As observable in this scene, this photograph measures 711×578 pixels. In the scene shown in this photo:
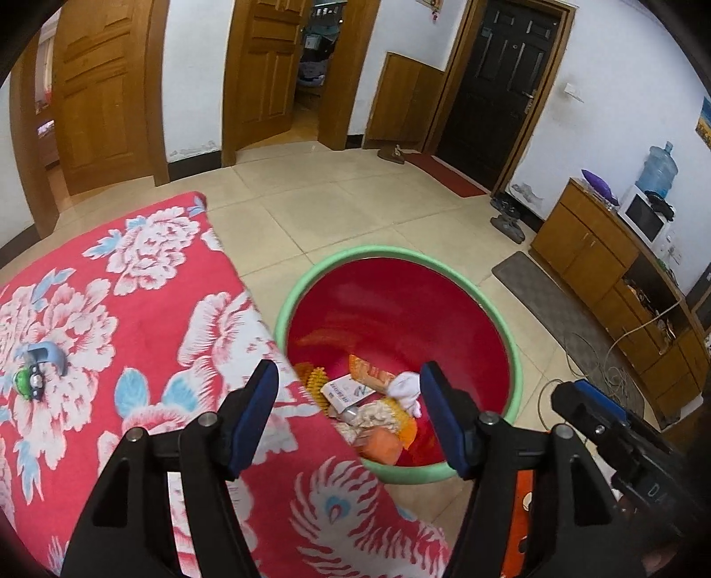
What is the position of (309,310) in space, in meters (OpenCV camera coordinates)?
(-0.045, 0.016, 0.287)

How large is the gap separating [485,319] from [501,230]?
5.382 feet

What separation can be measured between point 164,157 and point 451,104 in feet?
7.92

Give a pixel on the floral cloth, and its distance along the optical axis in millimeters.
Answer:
[133, 311], 175 millimeters

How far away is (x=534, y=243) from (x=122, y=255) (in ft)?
6.13

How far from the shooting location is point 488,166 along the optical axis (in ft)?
6.66

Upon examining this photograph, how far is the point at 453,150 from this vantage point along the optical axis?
2256 millimetres

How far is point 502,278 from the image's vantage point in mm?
1239

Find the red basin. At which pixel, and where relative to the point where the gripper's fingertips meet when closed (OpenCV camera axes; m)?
(400,311), offset (0.066, -0.011, 0.236)

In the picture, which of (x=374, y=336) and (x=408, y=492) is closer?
(x=374, y=336)

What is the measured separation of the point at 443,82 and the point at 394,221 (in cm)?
172.6

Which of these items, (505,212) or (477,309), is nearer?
(477,309)

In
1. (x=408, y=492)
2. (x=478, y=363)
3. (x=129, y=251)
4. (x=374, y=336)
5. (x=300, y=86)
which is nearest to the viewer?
(x=129, y=251)

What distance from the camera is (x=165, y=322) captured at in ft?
0.58

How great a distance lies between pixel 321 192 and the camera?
142.9 cm

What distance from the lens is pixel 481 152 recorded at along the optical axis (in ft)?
6.64

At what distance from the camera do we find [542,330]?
106.4 centimetres

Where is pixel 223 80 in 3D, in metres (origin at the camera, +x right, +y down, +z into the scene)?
(-0.712, -1.183, 1.038)

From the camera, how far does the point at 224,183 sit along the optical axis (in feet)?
4.39
